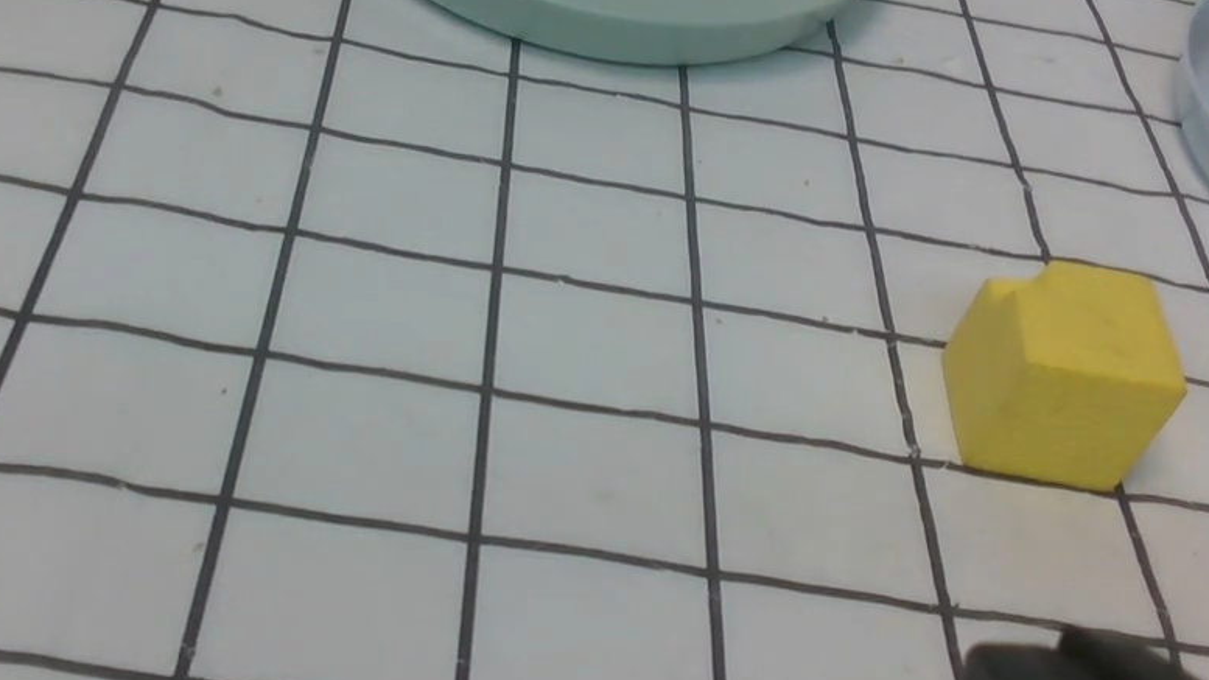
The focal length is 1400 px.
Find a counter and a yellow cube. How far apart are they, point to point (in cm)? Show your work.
Counter: at (129, 441), depth: about 26.3 cm
Yellow cube: at (1063, 374), depth: about 28.2 cm
Gap across the image: about 18.2 cm
Depth gap = 28.2 - 26.3 = 1.9 cm
Total distance = sqrt(gap across the image^2 + depth gap^2) = sqrt(18.2^2 + 1.9^2) = 18.3 cm
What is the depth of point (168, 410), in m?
0.27
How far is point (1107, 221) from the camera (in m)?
0.38
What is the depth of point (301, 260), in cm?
30.6
